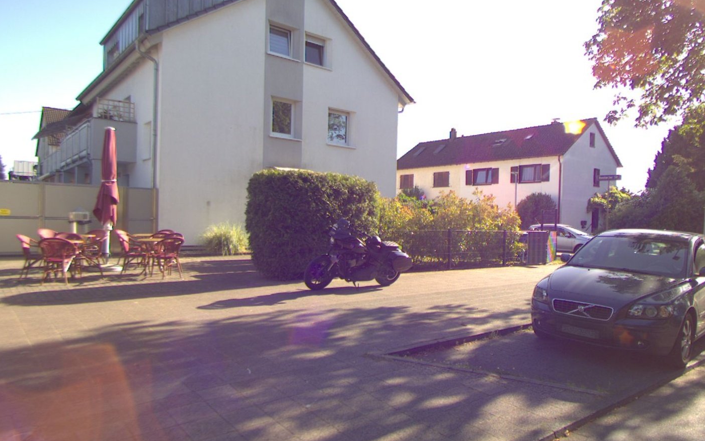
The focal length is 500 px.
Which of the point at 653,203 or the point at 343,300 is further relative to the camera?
the point at 653,203

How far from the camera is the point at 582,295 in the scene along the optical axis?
18.1 ft

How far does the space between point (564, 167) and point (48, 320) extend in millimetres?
33519

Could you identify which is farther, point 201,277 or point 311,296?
point 201,277

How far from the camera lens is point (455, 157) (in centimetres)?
4161

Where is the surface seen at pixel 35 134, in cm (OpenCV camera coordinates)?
(-1689, -444, 2741)

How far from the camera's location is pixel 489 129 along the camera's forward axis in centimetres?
4366

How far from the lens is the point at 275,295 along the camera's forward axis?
27.6 feet

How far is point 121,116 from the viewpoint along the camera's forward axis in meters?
19.5

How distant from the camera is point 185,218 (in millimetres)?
16116

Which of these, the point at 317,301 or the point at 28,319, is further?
the point at 317,301

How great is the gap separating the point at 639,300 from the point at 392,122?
17.0m

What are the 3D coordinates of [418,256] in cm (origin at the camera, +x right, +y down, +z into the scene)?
(175, 93, 1310)

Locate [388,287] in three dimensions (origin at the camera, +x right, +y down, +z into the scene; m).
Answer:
(0.71, 1.25, 9.69)

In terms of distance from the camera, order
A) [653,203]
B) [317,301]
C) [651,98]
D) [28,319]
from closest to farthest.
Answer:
[28,319] < [317,301] < [651,98] < [653,203]

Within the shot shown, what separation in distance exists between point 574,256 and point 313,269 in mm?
4396

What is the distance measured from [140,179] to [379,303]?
493 inches

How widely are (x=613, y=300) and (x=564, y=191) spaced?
102ft

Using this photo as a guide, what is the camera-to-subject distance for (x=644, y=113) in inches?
485

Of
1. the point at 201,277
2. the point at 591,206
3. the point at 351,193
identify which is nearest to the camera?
the point at 201,277

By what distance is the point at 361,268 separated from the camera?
9.44m

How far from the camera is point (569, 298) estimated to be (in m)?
5.64

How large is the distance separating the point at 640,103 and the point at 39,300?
13.5m
